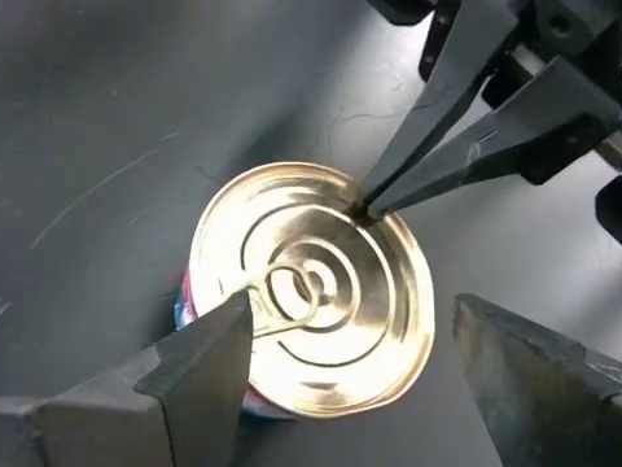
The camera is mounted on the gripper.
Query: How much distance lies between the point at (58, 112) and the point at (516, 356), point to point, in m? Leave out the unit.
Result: 0.176
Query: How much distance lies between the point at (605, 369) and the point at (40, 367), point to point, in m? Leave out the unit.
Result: 0.142
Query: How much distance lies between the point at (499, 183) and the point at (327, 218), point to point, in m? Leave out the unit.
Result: 0.187
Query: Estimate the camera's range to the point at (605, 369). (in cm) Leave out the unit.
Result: 6.5
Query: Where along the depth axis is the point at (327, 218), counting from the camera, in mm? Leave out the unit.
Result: 134
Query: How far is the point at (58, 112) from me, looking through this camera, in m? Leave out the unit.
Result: 0.164
